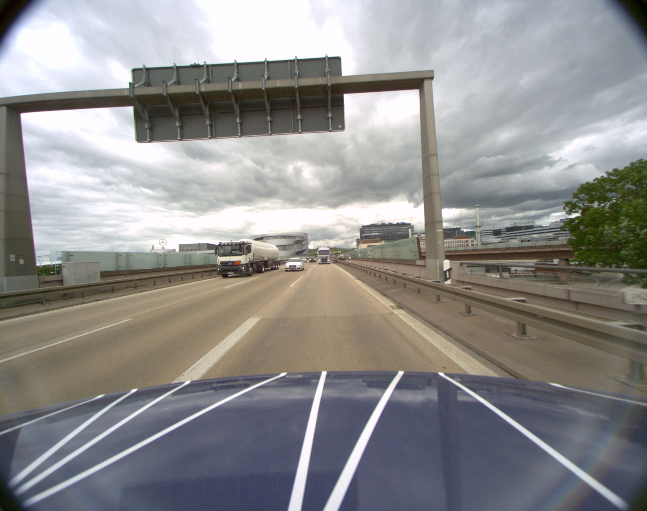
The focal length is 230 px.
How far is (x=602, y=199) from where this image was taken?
23945 mm

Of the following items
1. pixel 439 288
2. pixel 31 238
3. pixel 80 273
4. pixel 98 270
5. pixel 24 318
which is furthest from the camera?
pixel 98 270

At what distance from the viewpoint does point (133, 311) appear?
25.2 feet

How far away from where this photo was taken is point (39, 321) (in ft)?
22.0

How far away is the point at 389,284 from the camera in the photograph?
1088cm

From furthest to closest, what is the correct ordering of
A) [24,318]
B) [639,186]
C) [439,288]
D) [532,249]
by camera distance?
[532,249] → [639,186] → [24,318] → [439,288]

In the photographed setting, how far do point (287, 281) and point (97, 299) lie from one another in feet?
29.4

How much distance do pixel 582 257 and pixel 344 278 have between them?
88.7 ft

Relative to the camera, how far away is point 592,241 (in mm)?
24193

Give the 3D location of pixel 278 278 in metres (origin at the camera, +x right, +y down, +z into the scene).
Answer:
(-3.60, 1.56, 17.57)

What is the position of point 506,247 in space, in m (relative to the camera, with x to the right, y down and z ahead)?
(56.55, -3.28, 70.71)

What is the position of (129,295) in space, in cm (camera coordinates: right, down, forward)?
(-926, 179, 1079)

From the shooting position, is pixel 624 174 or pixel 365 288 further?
pixel 624 174

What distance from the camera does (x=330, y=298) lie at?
29.3 feet

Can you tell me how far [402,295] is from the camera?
26.1 ft

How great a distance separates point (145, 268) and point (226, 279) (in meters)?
5.12

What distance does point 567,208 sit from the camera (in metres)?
27.2

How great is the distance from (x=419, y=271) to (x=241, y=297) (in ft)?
25.3

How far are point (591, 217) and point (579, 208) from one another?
2919 mm

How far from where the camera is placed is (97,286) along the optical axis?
980 cm

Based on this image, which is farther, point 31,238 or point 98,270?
point 98,270

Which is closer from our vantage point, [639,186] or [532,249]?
[639,186]

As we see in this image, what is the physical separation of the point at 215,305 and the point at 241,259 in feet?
33.2
